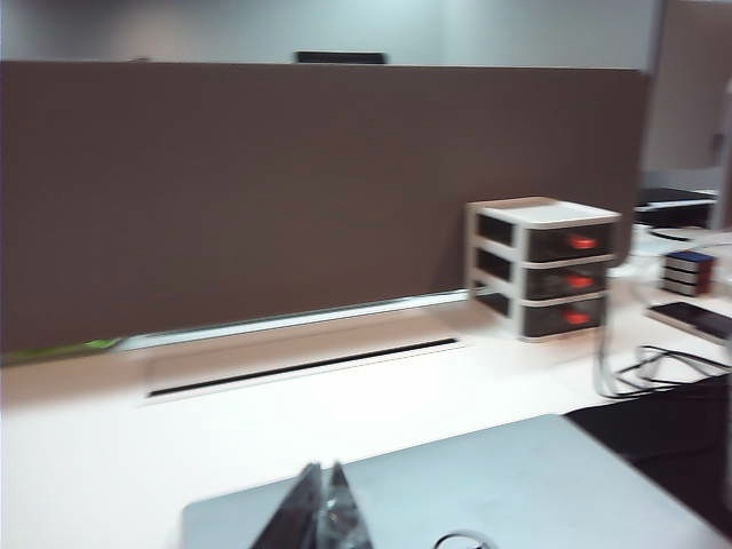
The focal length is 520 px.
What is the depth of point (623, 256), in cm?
90.2
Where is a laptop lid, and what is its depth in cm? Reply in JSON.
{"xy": [548, 482], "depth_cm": 38.1}
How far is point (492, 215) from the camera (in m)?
0.697
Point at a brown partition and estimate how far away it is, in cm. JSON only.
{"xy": [286, 195], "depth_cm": 66.4}
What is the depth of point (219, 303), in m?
0.681
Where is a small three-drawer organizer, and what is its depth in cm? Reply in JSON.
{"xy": [543, 265], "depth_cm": 63.5}
